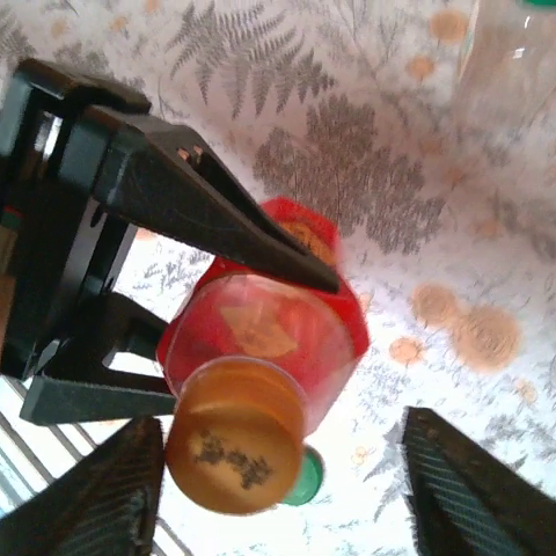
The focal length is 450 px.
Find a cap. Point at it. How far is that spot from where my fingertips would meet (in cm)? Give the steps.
Where the fingertips would meet: pixel (285, 433), depth ≈ 9.6 cm
Cap: pixel (234, 445), depth ≈ 9.0 cm
Ahead = object depth - fingertip depth = 9.0 - 9.6 = -0.6 cm
Right of the fingertips ≈ -1.0 cm
Down from the fingertips ≈ 0.0 cm
Straight-line distance = sqrt(ahead^2 + right^2 + down^2) = sqrt((-0.6)^2 + (-1.0)^2 + 0.0^2) = 1.2 cm
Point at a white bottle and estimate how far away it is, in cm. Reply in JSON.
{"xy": [522, 45], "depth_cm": 24.7}
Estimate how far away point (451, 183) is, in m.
0.34
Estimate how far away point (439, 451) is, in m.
0.07
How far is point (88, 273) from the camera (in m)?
0.16
